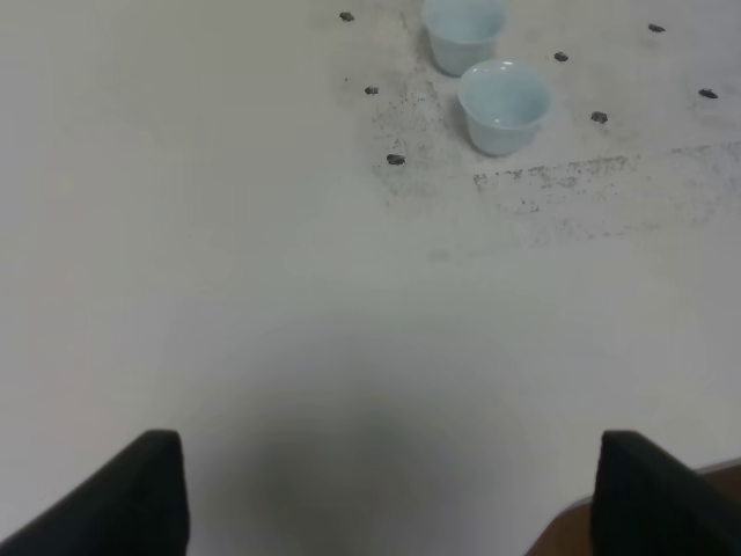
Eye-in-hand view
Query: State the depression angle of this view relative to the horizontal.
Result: 55°
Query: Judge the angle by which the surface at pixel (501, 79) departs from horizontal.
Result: 51°
